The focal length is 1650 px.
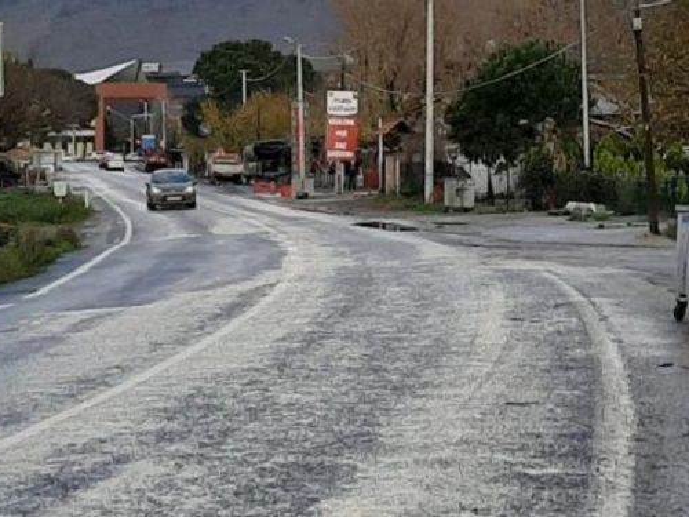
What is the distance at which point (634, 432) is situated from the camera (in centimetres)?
1060

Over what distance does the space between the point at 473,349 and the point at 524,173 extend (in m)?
41.3

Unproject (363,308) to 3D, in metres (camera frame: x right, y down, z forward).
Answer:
(0.22, 0.58, 19.36)

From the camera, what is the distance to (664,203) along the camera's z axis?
157 ft

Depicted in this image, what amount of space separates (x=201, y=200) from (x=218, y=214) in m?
15.7

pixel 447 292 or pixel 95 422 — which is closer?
pixel 95 422

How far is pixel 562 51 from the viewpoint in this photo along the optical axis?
60.8 meters

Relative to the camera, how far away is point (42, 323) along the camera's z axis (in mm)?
18624

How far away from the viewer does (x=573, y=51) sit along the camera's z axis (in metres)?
74.1

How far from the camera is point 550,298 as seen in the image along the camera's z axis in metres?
20.4

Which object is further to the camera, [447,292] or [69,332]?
[447,292]

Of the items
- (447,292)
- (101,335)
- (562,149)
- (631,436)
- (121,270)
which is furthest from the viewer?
(562,149)

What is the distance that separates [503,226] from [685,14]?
9.72 m

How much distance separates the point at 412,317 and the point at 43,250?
1584 cm

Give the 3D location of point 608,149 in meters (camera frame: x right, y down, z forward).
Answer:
(9.65, -3.98, 60.33)

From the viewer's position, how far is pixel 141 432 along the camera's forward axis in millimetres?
10580

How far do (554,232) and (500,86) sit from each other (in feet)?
54.5

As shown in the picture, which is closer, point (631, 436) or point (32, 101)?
point (631, 436)

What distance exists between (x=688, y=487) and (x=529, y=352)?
19.4 feet

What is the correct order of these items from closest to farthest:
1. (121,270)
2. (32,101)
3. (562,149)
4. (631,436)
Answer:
(631,436)
(121,270)
(562,149)
(32,101)

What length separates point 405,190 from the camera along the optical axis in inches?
2614

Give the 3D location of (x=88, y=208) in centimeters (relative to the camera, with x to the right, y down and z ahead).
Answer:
(-956, -186, 6158)

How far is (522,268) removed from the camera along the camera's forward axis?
2642cm
